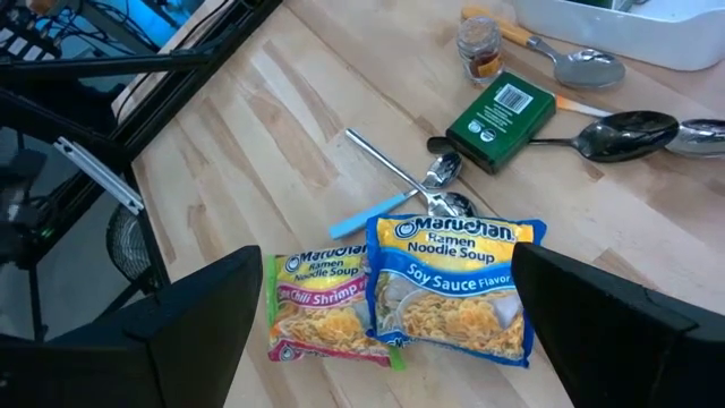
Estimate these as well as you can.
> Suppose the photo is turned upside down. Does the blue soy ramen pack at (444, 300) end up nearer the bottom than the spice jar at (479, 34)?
no
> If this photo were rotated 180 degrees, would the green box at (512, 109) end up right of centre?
no
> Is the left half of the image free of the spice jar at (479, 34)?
yes
